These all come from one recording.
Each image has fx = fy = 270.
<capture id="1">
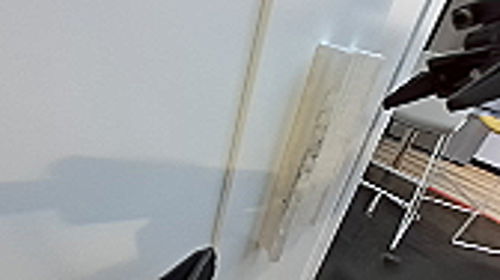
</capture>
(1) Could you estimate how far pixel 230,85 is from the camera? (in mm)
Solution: 162
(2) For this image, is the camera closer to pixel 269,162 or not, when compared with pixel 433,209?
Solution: yes
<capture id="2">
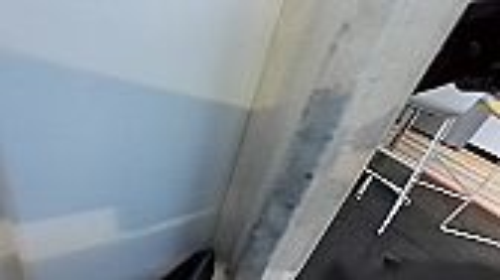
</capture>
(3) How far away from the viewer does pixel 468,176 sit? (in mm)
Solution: 2401
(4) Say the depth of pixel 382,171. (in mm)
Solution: 2211
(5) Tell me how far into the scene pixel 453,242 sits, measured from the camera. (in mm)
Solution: 1713
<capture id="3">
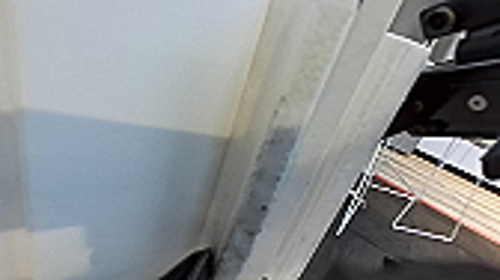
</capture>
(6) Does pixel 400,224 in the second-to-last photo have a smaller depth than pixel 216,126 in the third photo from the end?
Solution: no
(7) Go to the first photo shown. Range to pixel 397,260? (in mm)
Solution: 1603
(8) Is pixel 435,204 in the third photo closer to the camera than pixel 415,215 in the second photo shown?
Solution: no
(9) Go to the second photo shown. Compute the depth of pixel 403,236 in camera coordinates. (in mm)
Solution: 1666
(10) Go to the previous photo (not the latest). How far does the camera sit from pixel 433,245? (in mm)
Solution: 1653
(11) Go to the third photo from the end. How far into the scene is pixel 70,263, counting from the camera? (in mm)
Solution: 137
